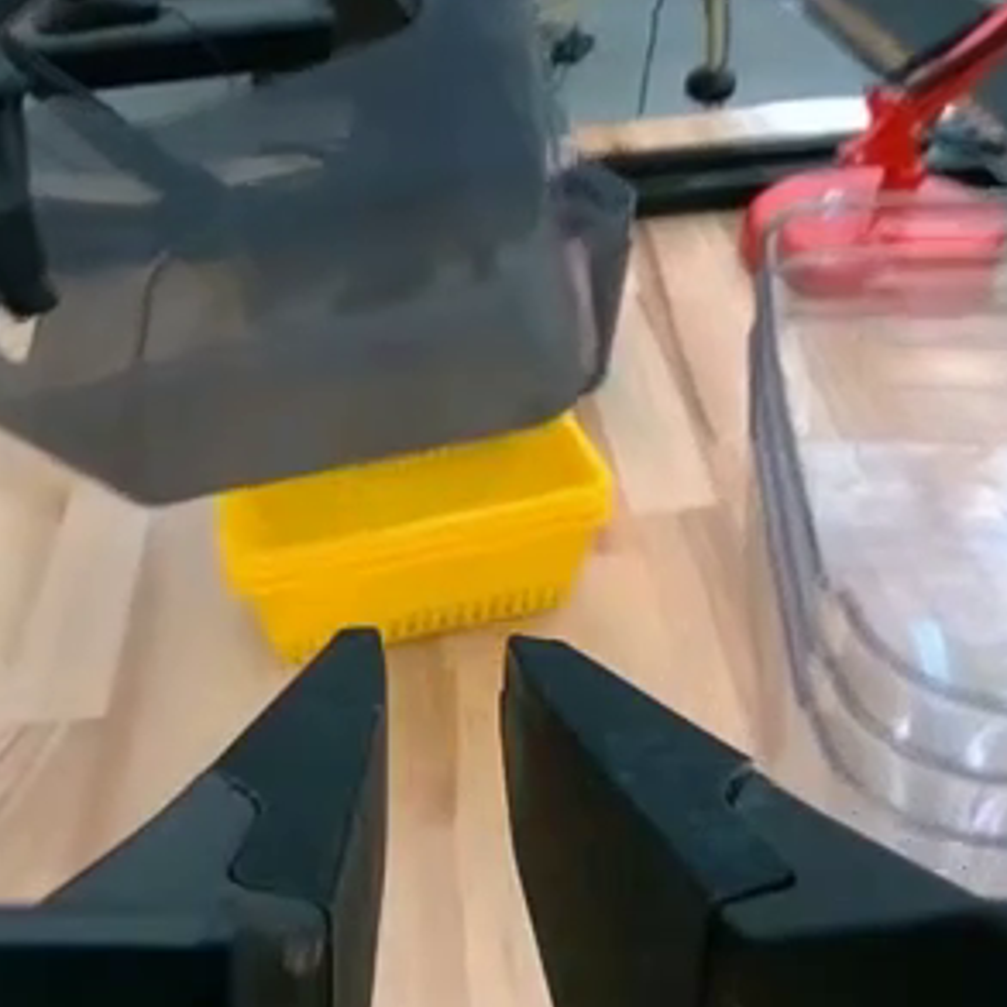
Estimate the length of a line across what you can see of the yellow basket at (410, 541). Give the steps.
Physical size ≈ 15.0 cm
Opposite edges: (228, 590), (612, 498)
Size in pixels = √((612 - 228)² + (590 - 498)²) = 395 px
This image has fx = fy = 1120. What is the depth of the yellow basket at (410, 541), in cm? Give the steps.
Distance from the camera = focal length × physical size / size in pixels = 1120 × 15.0 / 395 = 42.5 cm
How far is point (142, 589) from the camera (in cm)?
50.5
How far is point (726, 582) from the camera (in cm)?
47.5
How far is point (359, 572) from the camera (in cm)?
42.2
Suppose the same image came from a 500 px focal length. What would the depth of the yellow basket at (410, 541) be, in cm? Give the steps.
Distance from the camera = focal length × physical size / size in pixels = 500 × 15.0 / 395 = 19.0 cm
